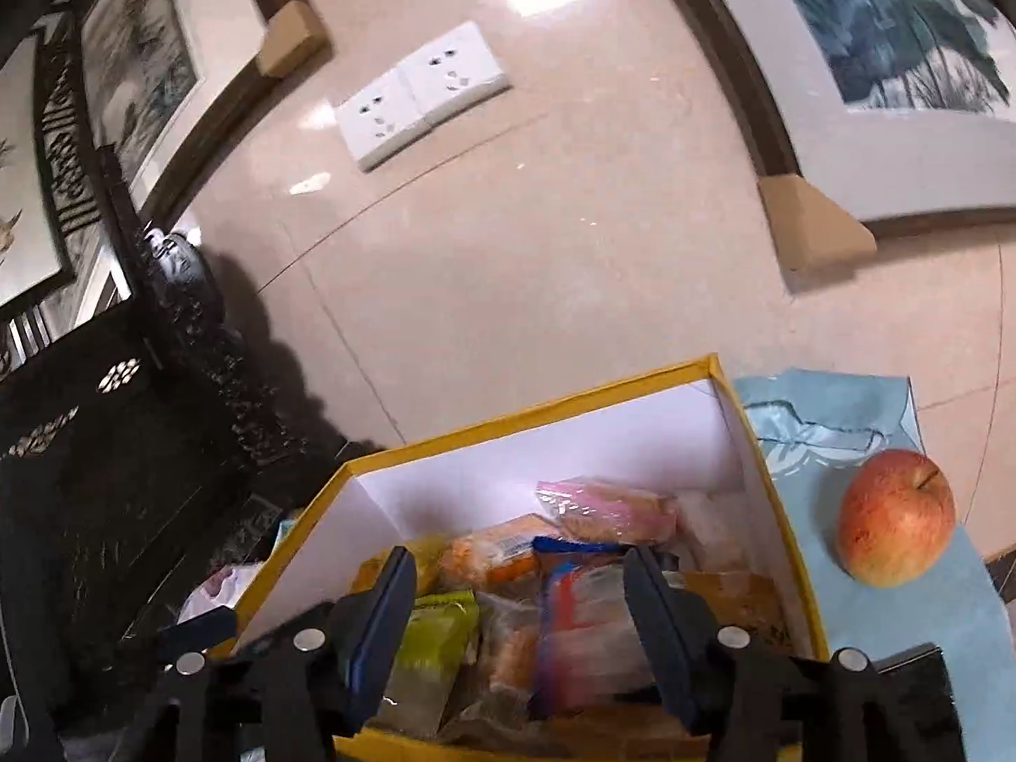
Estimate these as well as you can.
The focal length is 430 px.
Confirm or deny: the pink-wrapped packet at column 612, row 509 is wider than 5 cm. Write 1 for yes and 0 for no.
0

I need the actual distance from the pink-wrapped packet at column 612, row 509 to the yellow-rimmed white box at column 786, row 544, not the on-screen one. Answer in a sentence.
My estimate is 11.1 cm.

what is distance of the pink-wrapped packet at column 612, row 509 to the camera
Tell me briefly.
Roughly 23.1 cm from the viewpoint.

Please report the distance between the lens and the green packet at column 433, row 643. Answer in a sentence.
Its depth is about 21.5 cm.

What size is the pink-wrapped packet at column 612, row 509 along its longest edge? Tell me briefly.
7.5 cm end to end.

